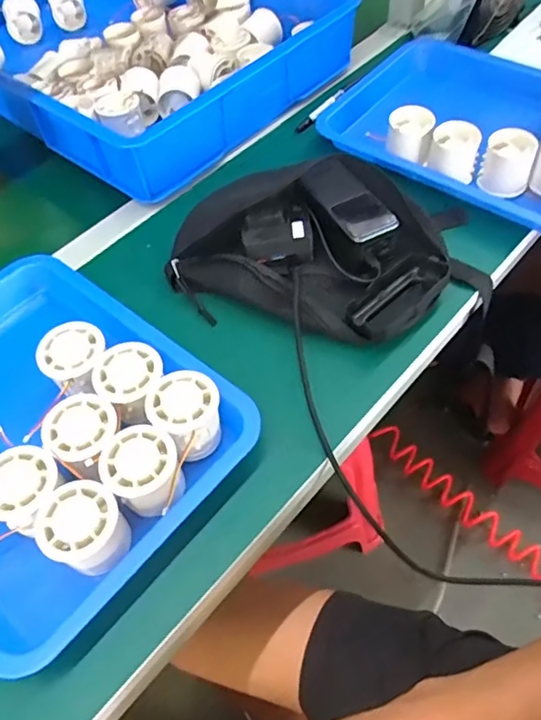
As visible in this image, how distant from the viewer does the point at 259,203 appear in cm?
58.3

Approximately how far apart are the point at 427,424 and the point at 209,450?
818 millimetres

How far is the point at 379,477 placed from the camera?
3.838 ft

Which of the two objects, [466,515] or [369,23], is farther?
[369,23]

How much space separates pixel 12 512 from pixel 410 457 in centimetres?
93.0

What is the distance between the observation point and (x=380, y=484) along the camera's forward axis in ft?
3.708

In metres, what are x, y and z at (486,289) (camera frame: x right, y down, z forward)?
(0.223, -0.073, 0.580)

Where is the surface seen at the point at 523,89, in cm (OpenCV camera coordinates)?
(32.8, -35.3, 73.2)

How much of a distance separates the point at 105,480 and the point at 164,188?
380 mm

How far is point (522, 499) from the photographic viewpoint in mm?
1109

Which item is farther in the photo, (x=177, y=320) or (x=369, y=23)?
(x=369, y=23)

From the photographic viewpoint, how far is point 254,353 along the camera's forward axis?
53.8cm

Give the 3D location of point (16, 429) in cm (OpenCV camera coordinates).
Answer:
(-24.5, 6.7, 54.4)

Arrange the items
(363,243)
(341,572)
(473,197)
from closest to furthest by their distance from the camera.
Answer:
1. (363,243)
2. (473,197)
3. (341,572)

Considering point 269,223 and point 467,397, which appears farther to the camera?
point 467,397

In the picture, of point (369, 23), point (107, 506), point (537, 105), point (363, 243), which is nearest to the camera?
point (107, 506)

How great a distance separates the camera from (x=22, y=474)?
1.393 ft

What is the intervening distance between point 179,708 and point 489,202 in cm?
96.6

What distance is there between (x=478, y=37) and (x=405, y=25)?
11.8 centimetres

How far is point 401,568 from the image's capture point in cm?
104.0

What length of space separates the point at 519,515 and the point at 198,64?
1.002 m

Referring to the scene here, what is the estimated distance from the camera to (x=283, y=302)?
21.68 inches

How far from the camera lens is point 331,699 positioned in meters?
0.549
